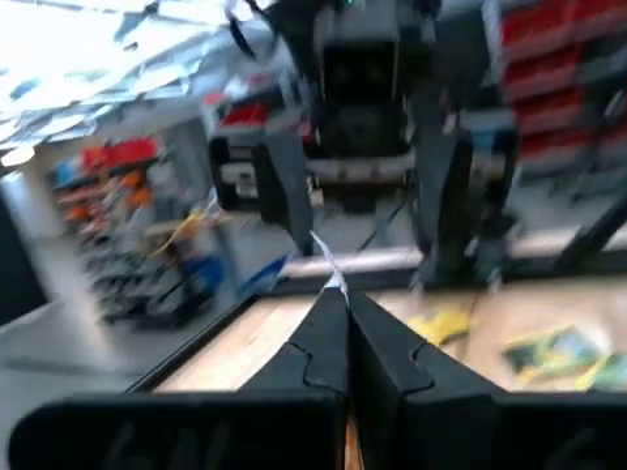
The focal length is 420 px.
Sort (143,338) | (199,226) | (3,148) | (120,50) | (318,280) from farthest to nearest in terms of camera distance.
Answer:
(120,50)
(3,148)
(143,338)
(199,226)
(318,280)

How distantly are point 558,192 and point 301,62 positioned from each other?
12.905 feet

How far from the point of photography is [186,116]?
501.6 cm

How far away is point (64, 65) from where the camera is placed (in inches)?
174.73

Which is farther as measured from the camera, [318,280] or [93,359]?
[93,359]

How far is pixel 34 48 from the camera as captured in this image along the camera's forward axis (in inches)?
166.78

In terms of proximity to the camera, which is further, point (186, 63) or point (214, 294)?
point (186, 63)

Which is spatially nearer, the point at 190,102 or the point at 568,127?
the point at 568,127

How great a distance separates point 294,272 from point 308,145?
61.2 centimetres

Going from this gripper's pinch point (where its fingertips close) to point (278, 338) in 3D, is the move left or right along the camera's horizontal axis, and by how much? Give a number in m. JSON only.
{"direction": "left", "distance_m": 0.059}

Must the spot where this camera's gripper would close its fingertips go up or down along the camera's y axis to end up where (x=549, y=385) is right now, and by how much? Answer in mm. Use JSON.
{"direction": "down", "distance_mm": 115}

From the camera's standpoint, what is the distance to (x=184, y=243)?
313.0 centimetres

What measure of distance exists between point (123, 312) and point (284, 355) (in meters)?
3.504

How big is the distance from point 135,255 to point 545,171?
11.337 feet

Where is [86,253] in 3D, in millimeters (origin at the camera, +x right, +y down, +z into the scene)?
(-1743, 146, 3203)

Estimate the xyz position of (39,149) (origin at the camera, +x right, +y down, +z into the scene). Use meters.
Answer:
(-2.800, -0.875, 4.249)

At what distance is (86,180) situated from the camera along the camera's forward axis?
291.3cm

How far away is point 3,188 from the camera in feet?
13.059

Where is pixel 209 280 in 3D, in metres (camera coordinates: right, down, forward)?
(-0.837, 0.363, 3.387)

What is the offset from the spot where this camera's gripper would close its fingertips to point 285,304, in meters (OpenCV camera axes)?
(-0.057, 0.101, 0.624)

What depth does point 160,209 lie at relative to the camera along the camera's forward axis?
108.69 inches

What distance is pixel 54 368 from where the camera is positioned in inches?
114.22

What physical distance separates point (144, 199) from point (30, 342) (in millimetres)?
1866

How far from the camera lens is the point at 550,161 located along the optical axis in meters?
3.690

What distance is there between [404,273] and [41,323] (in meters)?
4.448

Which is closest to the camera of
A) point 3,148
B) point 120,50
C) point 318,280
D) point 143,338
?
point 318,280

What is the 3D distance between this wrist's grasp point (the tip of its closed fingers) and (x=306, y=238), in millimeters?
87
